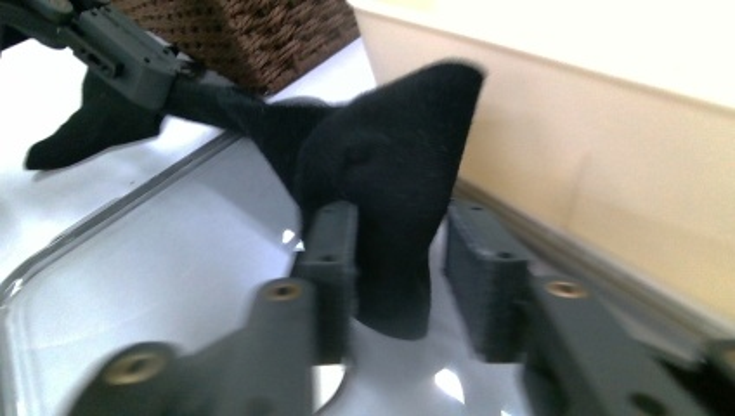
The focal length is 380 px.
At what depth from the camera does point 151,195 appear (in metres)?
0.214

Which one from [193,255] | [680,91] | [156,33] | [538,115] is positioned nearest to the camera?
[680,91]

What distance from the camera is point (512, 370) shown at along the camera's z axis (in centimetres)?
12.1

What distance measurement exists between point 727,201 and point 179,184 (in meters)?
0.233

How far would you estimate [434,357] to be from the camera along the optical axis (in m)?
0.129

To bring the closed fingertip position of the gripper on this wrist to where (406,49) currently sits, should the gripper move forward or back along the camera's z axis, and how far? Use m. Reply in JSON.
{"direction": "forward", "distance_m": 0.030}

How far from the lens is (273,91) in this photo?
253mm

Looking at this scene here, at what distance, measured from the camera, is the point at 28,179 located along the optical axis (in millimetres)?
253

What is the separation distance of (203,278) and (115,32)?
0.373ft

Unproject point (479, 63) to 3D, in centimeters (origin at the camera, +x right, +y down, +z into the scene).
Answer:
(3.6, -4.6, 12.1)

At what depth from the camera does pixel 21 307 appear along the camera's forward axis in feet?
0.595

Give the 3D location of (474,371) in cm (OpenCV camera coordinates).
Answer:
(3.5, 5.4, 12.4)

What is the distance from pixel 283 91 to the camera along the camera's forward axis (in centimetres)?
25.8

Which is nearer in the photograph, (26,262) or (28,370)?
(28,370)

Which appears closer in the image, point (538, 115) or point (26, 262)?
point (538, 115)

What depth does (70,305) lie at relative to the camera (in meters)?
0.176

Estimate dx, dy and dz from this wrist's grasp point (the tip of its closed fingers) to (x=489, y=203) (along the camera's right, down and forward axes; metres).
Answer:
(0.044, -0.008, 0.050)

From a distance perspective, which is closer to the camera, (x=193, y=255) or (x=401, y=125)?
(x=401, y=125)

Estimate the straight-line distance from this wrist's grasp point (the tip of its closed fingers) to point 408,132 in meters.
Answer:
0.036

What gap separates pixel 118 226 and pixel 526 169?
0.206 m

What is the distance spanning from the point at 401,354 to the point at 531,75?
10.0 cm

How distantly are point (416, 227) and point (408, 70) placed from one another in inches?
3.25

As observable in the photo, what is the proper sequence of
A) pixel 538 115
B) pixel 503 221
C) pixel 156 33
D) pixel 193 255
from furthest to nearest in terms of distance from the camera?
pixel 156 33 > pixel 193 255 > pixel 503 221 > pixel 538 115

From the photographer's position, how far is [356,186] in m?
0.098

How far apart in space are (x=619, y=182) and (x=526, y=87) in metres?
0.039

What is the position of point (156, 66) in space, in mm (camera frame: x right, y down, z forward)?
(-93, -62, 165)

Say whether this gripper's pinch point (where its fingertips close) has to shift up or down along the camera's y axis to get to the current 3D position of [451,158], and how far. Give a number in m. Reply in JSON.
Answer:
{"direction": "up", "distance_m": 0.018}
